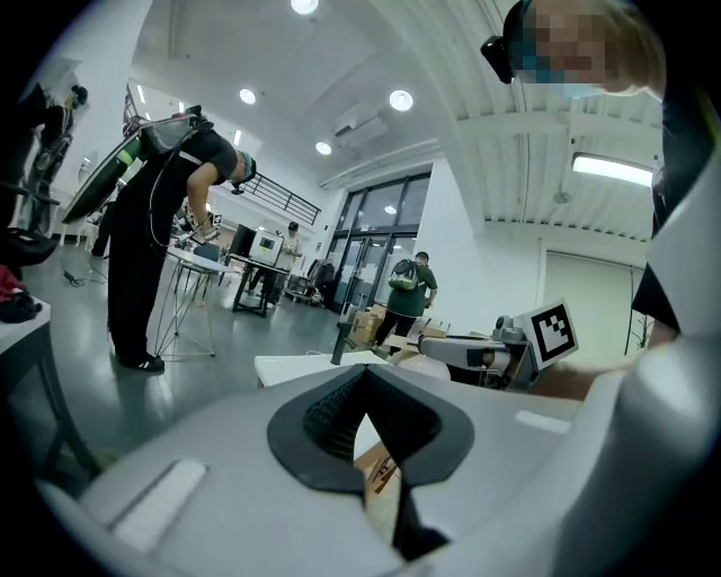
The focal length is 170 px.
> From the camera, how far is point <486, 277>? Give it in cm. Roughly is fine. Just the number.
237
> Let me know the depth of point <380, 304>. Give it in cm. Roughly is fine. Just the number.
339
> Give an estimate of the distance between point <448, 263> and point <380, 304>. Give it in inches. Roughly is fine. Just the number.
60
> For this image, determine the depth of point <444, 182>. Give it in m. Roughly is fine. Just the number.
3.19
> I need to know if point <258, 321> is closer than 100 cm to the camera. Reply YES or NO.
NO.
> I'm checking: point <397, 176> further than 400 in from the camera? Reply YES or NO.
NO.
